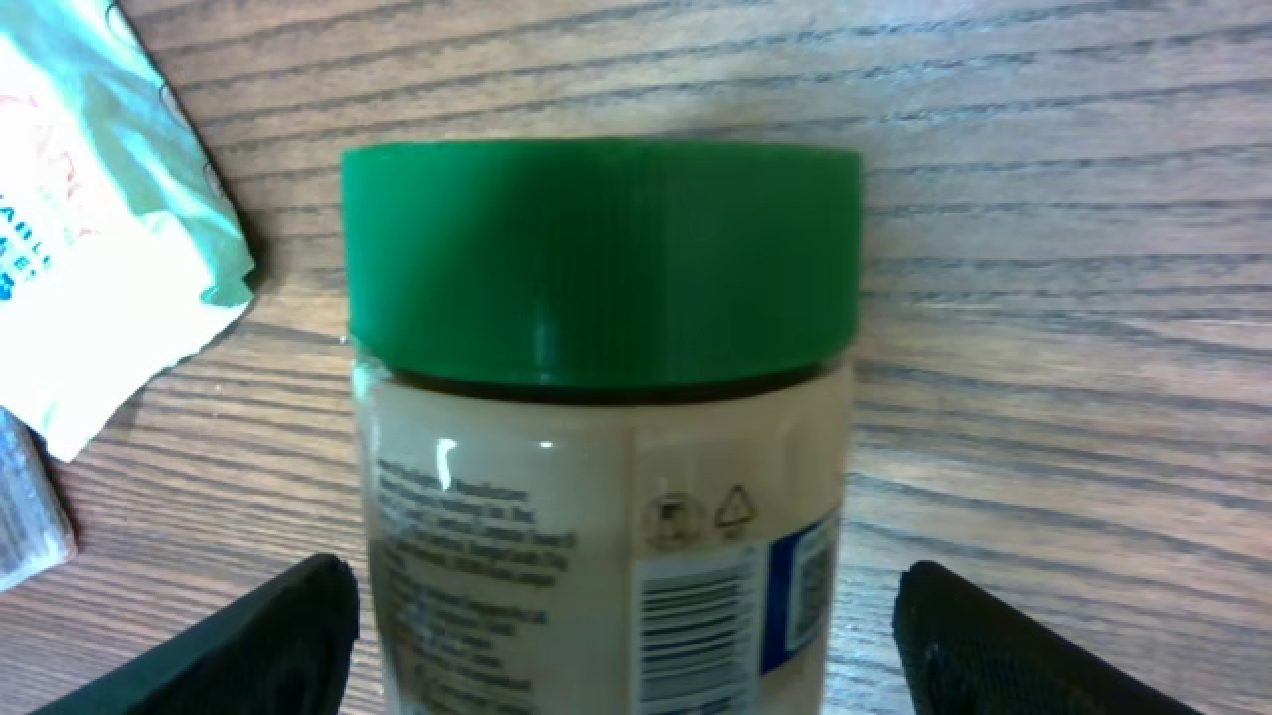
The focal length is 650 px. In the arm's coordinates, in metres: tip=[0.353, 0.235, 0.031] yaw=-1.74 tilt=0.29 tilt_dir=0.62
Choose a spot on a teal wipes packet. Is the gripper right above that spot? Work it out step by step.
Teal wipes packet: at (126, 259)
Going straight down, the gripper lands at: (668, 486)
Error right in the picture ≈ -0.100 m
Error up in the picture ≈ 0.046 m
Picture right, in the arm's axes = (cos(yaw), sin(yaw)) = (cos(-1.74), sin(-1.74)) = (-0.168, -0.986)
Picture up, in the arm's axes = (-sin(yaw), cos(yaw)) = (0.986, -0.168)
Move = error right × picture right + error up × picture up = -0.100 × (-0.168, -0.986) + 0.046 × (0.986, -0.168) = (0.062, 0.091) m
New position = tip + move = (0.353, 0.235) + (0.062, 0.091) = (0.415, 0.326) m
Length of the move = √(0.062² + 0.091²) = 0.110 m
Lined up (within 0.02 m)? 0.110 ≥ 0.02, so no
